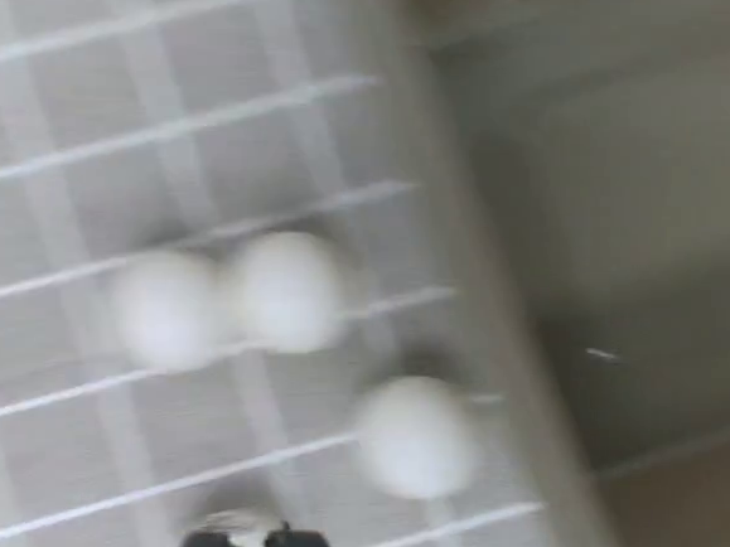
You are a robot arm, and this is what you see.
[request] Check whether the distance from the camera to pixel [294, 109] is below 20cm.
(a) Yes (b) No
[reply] b
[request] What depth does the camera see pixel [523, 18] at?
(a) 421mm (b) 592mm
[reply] a
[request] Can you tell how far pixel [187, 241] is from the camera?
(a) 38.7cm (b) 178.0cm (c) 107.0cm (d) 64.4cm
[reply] a
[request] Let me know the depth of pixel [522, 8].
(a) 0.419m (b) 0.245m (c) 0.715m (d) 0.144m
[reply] a
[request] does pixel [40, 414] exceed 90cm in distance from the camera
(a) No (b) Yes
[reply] a
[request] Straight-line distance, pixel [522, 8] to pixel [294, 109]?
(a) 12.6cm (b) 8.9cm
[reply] b
